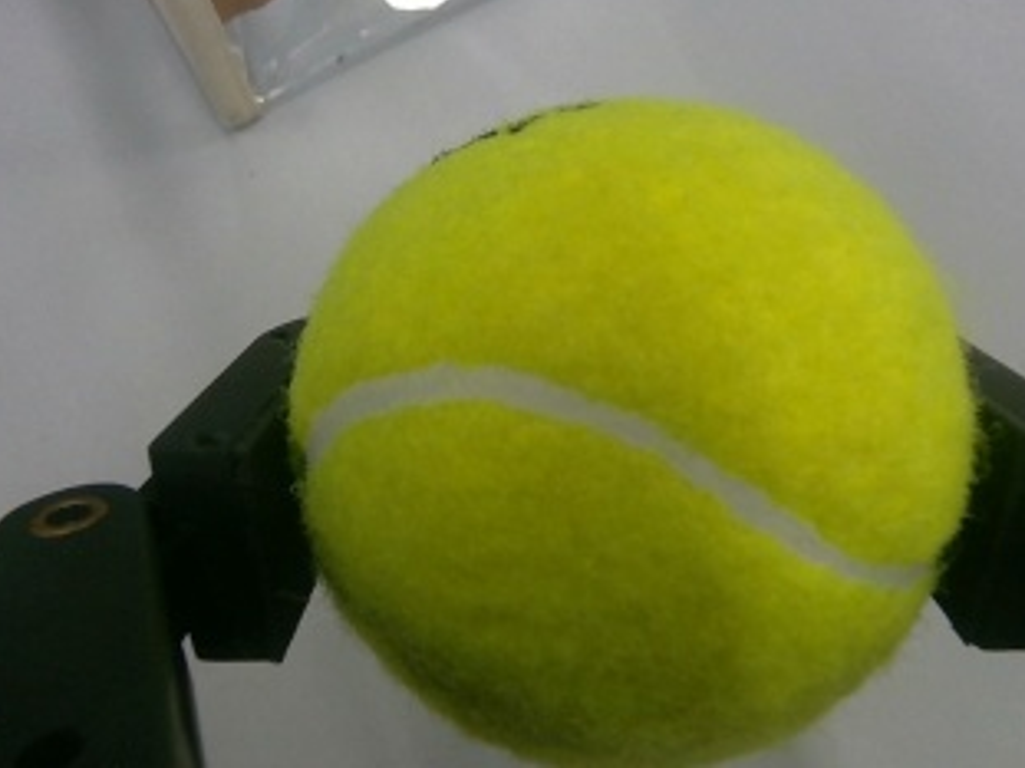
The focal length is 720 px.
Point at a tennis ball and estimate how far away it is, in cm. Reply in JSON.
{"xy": [631, 403], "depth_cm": 5.5}
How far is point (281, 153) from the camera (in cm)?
18.6
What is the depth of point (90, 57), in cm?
19.7
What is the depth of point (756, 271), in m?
0.056
